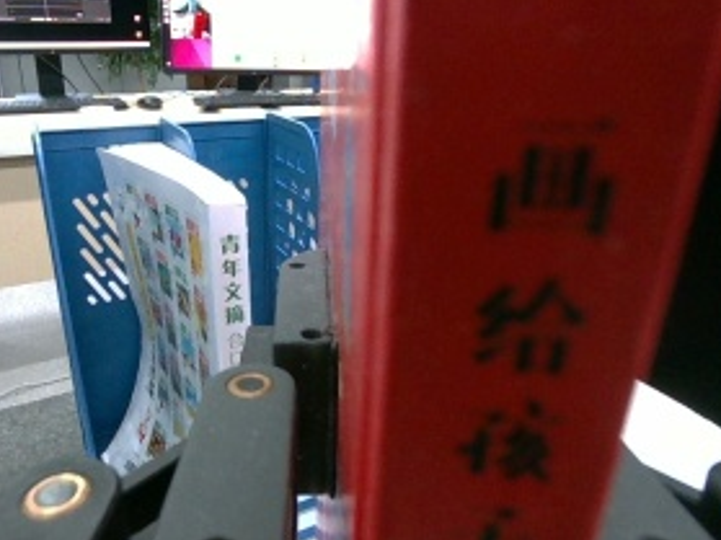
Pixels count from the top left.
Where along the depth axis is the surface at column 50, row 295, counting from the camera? 81.4 in.
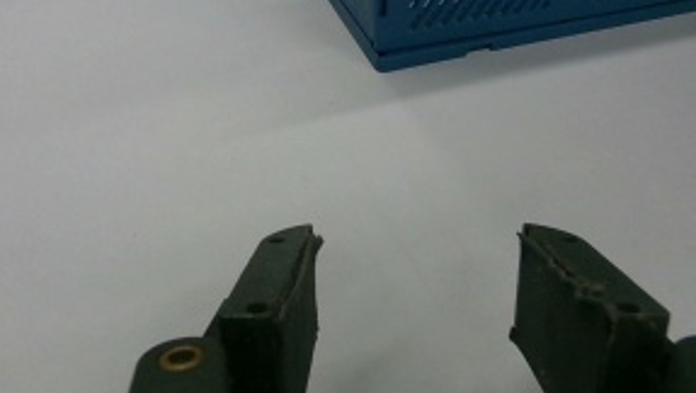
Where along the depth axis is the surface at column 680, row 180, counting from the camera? 6.5 in.
